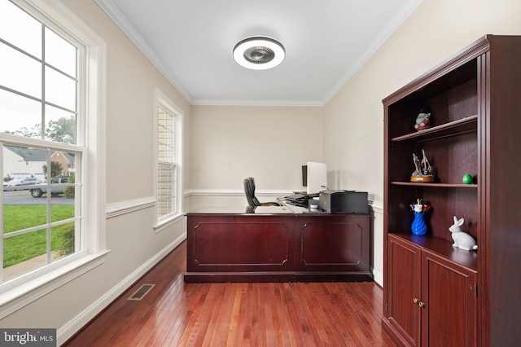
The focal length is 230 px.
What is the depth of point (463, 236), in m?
1.39
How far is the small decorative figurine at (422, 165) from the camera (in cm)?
171.8
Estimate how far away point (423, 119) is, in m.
1.67
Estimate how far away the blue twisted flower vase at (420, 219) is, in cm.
172.7
